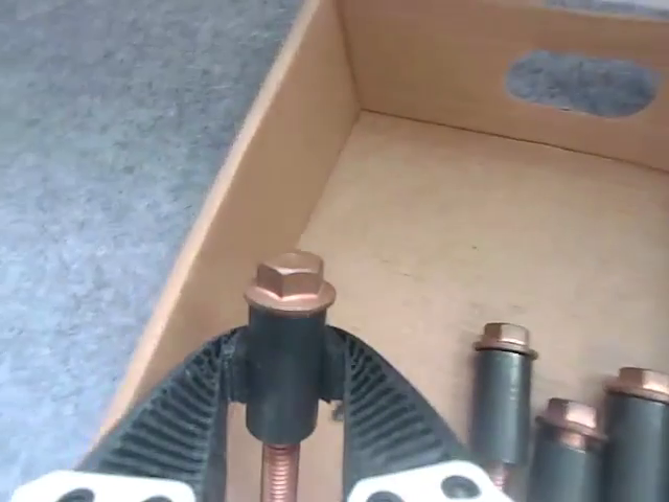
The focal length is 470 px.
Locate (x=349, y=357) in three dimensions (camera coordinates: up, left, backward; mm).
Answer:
(-27, -5, -110)

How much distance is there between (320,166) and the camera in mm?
210

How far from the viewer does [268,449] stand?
0.117 m

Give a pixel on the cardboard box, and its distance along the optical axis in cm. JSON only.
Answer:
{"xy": [261, 178], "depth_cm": 16.9}

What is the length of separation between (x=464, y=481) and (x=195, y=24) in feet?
0.925

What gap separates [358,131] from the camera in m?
0.229

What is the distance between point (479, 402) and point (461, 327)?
0.030m

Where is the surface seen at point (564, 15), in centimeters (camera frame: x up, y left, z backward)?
(7.4, -7.7, -15.5)

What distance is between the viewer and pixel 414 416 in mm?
91

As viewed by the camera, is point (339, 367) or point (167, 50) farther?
point (167, 50)

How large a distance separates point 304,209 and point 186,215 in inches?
2.43

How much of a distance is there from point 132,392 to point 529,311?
0.141m

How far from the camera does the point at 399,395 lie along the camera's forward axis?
0.318ft

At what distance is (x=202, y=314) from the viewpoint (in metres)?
0.156

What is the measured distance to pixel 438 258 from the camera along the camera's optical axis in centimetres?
19.7

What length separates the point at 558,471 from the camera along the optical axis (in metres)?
0.147

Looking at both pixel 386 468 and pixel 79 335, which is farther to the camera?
pixel 79 335

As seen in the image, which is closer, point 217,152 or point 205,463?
point 205,463
